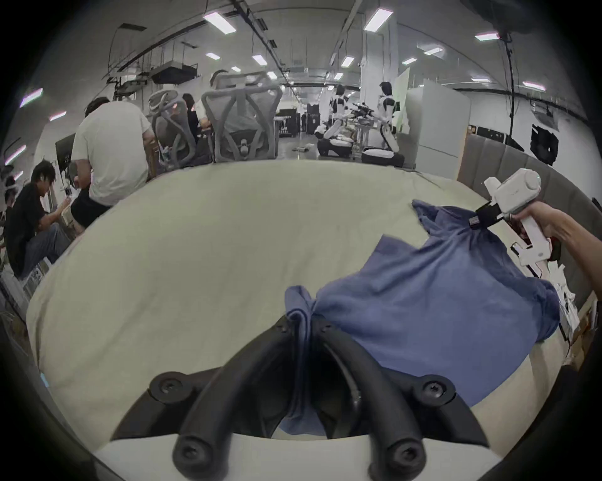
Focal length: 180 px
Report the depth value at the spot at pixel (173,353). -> 6 in.
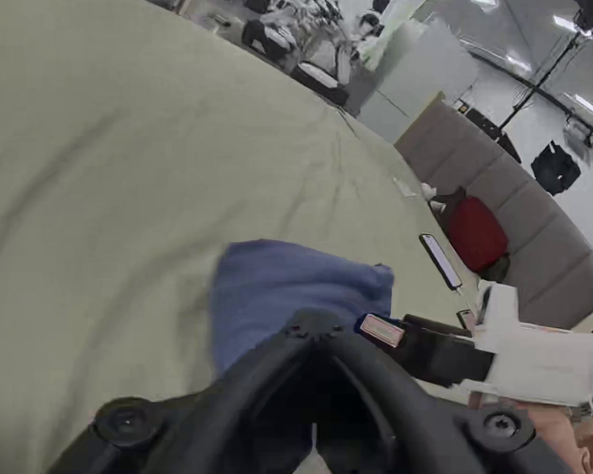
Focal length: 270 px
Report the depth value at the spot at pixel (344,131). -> 33 in.
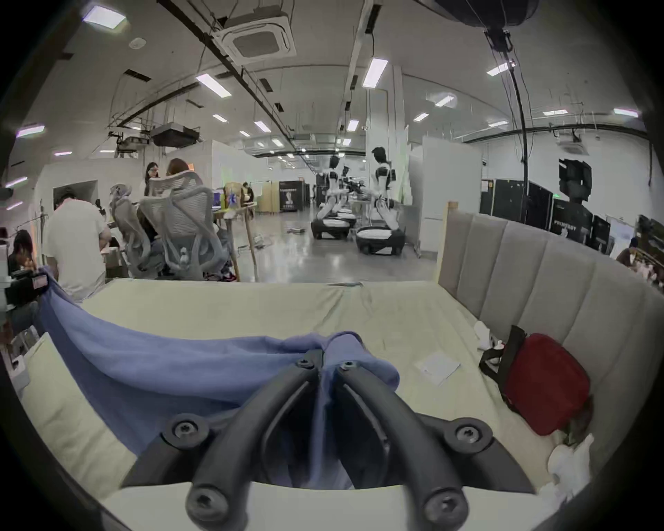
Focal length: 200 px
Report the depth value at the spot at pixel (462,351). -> 17 in.
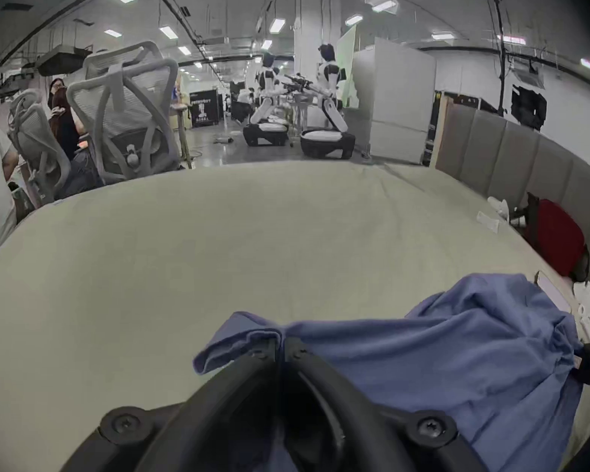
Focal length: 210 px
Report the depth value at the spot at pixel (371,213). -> 18 in.
